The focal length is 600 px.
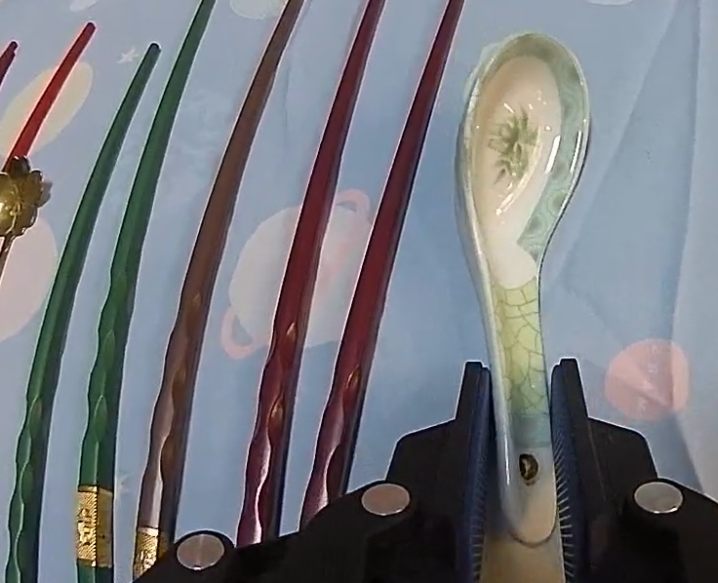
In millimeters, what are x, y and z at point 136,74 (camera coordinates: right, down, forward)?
(-90, -79, 212)

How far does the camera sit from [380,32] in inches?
7.54

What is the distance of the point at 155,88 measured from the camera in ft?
0.675

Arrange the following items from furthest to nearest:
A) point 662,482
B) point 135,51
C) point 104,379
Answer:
point 135,51, point 104,379, point 662,482

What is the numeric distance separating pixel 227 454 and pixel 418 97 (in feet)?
0.369

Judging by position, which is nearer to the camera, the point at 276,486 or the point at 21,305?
the point at 276,486

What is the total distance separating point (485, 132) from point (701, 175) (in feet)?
0.197

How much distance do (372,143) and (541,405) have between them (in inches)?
3.50

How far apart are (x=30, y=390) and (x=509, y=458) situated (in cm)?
13.3

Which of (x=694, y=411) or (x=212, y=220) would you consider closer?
(x=694, y=411)

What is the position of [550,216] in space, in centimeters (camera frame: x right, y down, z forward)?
(4.5, -1.8, 13.7)

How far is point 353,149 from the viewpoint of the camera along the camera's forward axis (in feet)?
0.552

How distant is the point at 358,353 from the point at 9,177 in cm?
14.6

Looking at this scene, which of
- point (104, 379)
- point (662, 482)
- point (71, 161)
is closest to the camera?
point (662, 482)

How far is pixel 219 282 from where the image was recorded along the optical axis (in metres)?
0.158

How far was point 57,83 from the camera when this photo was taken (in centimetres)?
22.8

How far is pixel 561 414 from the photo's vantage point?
0.337 feet

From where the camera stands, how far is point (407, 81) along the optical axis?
177mm

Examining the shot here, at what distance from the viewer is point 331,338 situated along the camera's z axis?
14.3cm

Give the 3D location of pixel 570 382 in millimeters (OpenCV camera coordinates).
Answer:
(39, 18, 108)

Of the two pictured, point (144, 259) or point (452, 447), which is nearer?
point (452, 447)

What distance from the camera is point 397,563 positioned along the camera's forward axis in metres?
0.075
